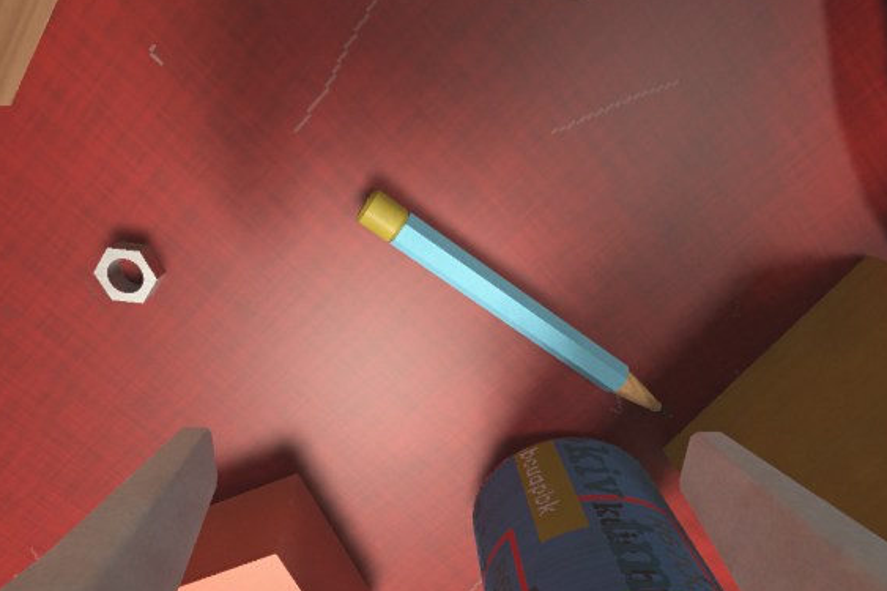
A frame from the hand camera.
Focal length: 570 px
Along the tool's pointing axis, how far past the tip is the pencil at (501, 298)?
About 4.8 cm
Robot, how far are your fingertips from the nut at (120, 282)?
About 9.5 cm
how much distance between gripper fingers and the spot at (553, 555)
About 4.3 cm
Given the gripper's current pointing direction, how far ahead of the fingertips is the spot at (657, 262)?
About 5.6 cm
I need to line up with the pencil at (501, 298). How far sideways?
Right: 1.6 cm
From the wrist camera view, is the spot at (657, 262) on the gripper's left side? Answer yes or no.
No
